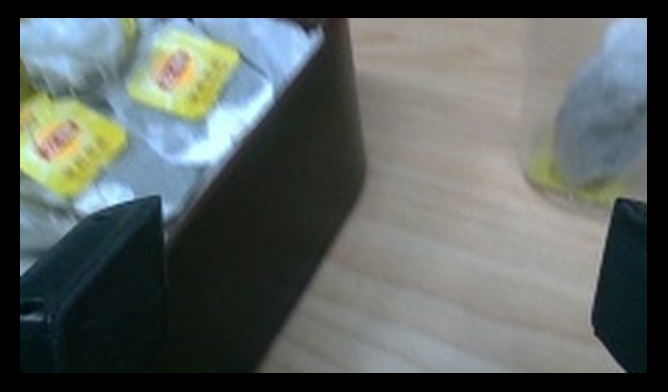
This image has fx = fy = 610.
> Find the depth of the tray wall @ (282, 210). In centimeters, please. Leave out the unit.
14.9
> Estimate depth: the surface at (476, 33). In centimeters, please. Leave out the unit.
24.8
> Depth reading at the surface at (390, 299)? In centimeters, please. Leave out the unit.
16.9
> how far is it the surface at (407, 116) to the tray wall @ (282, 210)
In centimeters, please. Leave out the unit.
8.7
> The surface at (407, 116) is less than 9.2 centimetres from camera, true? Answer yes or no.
No
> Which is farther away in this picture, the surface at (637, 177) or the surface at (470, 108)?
surface at (470, 108)
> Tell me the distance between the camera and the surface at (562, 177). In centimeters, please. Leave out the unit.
17.8
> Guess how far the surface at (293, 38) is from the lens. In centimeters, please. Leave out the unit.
18.3
